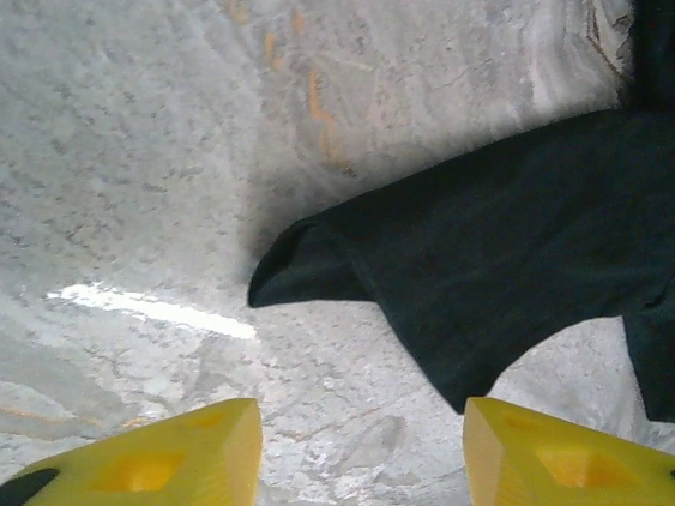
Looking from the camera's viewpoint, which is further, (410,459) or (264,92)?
(410,459)

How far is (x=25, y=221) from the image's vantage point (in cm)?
10.1

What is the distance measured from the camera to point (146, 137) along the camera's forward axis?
106mm

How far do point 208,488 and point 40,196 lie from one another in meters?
0.072

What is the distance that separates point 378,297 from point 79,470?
0.105 metres

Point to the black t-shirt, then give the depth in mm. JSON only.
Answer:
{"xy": [540, 245], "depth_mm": 190}

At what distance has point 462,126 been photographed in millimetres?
154

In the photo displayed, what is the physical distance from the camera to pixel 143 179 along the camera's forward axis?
0.359 ft

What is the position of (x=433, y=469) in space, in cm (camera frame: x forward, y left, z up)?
(24.4, -5.0, -11.3)

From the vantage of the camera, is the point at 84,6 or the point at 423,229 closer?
the point at 84,6

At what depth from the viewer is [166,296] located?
0.125 meters

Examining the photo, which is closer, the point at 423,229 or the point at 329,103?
the point at 329,103

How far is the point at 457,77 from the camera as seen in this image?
145mm

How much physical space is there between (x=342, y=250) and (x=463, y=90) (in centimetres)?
6.5

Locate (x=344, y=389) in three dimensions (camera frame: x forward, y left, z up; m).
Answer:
(0.179, -0.003, -0.051)

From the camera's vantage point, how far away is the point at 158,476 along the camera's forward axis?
0.074 meters

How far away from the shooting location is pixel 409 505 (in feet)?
0.809

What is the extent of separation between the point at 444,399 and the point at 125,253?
0.159m
